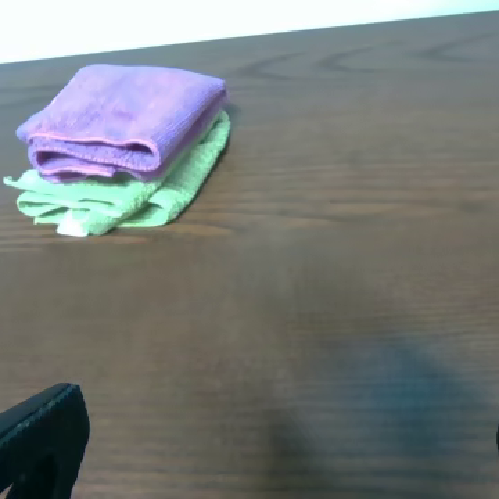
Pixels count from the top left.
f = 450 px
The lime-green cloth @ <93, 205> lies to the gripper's left.
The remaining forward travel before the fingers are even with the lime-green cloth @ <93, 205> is 22.1 cm.
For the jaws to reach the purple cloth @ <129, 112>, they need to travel 11.0 cm left, 2.1 cm up and 25.0 cm forward.
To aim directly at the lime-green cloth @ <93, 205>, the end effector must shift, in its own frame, down.
